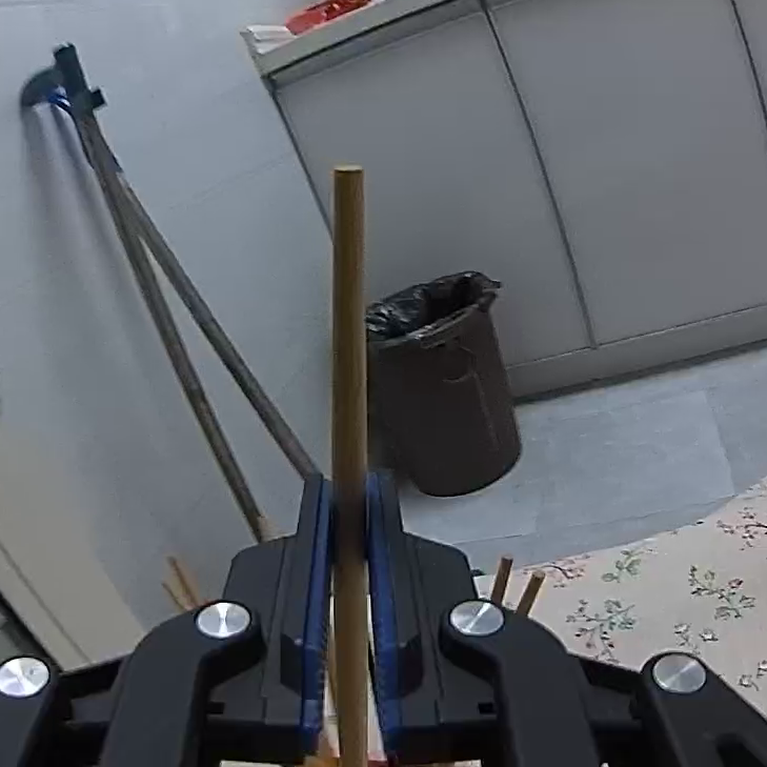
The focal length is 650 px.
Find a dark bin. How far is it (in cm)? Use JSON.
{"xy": [441, 401], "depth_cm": 97.5}
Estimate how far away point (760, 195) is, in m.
0.92
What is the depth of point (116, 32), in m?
0.73
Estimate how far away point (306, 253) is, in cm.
108.6
